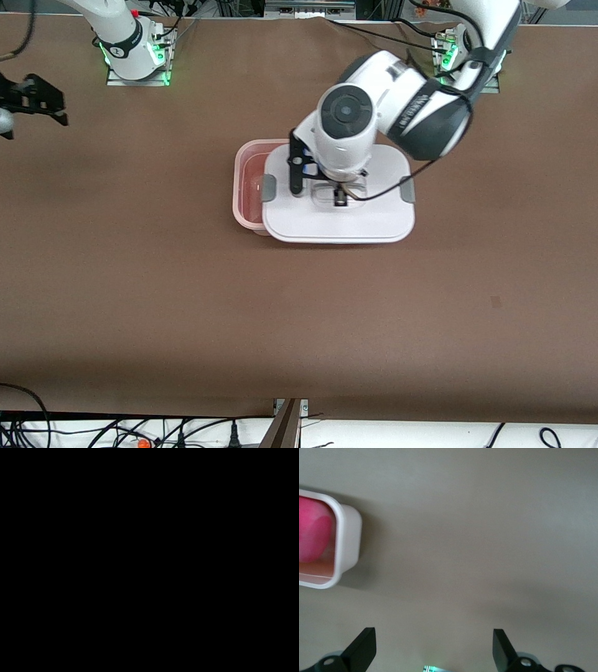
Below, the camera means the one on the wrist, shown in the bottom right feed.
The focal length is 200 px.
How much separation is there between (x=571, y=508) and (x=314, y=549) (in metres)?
0.70

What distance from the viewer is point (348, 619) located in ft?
2.23

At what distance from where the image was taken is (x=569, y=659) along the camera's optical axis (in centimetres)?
63.8

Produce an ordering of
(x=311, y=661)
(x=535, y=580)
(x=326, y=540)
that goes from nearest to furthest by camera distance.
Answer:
(x=326, y=540) → (x=535, y=580) → (x=311, y=661)

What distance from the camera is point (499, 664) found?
0.13 m

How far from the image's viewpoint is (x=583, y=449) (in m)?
0.52

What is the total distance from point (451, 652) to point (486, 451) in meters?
0.63

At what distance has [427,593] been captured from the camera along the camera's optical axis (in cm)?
63.5

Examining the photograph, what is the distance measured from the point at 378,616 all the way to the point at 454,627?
10.08 inches

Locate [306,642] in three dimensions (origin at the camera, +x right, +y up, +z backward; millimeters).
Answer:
(-513, -297, -712)

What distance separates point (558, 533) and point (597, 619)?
0.990ft

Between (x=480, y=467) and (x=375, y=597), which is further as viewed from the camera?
(x=375, y=597)

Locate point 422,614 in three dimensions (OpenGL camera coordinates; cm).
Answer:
(-8.5, -17.7, -65.0)

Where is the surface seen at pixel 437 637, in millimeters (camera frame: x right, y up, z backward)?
(-37, -258, -662)

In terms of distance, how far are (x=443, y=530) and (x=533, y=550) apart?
271mm

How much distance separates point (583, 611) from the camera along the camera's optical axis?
23.70 inches

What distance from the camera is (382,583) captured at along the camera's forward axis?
2.105 feet

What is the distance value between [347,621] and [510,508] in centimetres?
64.4

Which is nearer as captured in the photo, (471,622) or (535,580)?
(535,580)

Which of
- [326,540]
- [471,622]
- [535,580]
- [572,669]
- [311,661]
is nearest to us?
[572,669]

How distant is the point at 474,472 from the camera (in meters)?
0.55

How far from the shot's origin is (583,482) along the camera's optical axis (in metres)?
0.53

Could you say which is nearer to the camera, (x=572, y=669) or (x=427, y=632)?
(x=572, y=669)
